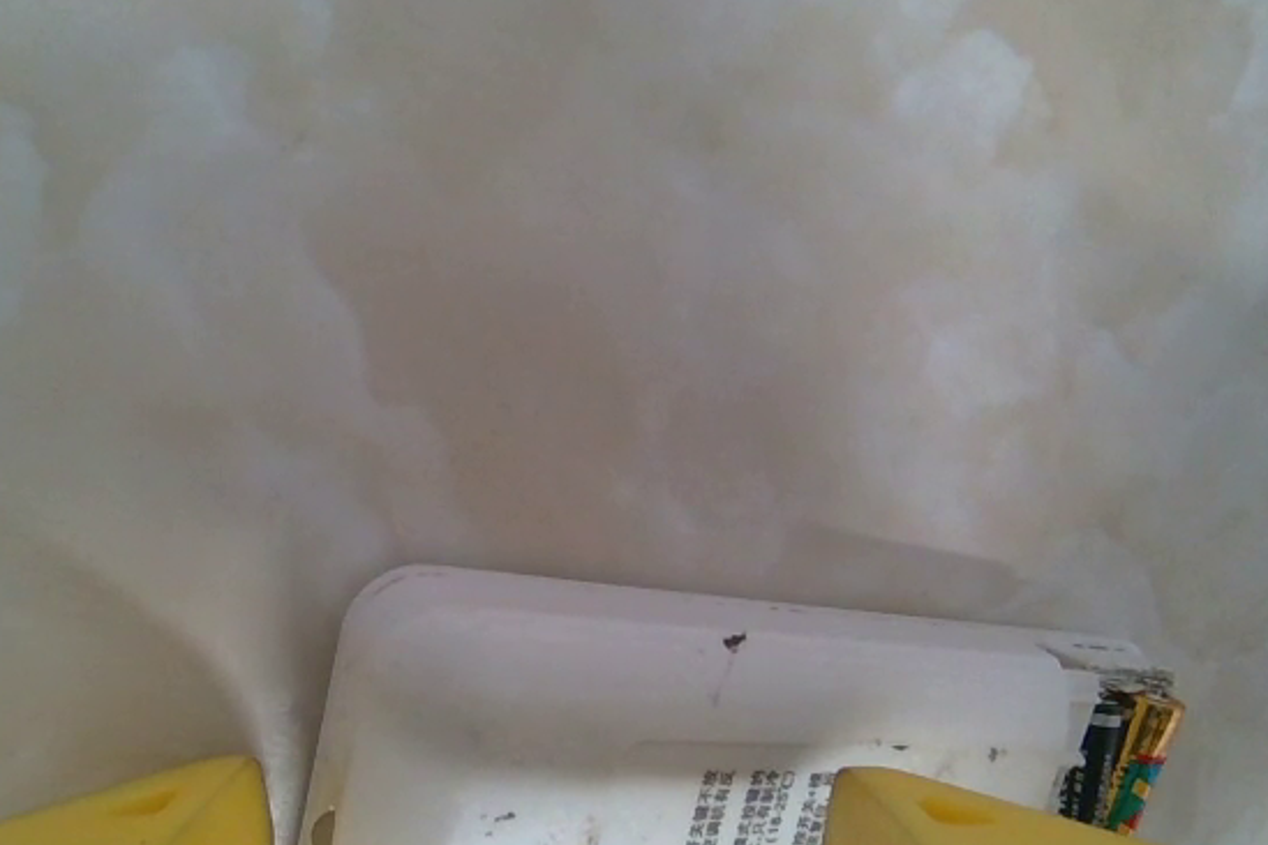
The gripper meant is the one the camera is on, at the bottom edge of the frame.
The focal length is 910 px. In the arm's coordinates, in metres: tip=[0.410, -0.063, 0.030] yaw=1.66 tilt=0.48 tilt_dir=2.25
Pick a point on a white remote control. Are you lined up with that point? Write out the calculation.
White remote control: at (580, 726)
Where the gripper would land: (549, 807)
Error right in the picture ≈ 0.003 m
Error up in the picture ≈ 0.011 m
Picture right, in the arm's axes = (cos(yaw), sin(yaw)) = (cos(1.66), sin(1.66)) = (-0.089, 0.996)
Picture up, in the arm's axes = (-sin(yaw), cos(yaw)) = (-0.996, -0.089)
Move = error right × picture right + error up × picture up = 0.003 × (-0.089, 0.996) + 0.011 × (-0.996, -0.089) = (-0.011, 0.002) m
Target = tip + move = (0.410, -0.063) + (-0.011, 0.002) = (0.399, -0.061) m
Distance to move = √((-0.011)² + 0.002²) = 0.011 m
Lined up (within 0.02 m)? 0.011 < 0.02, so yes
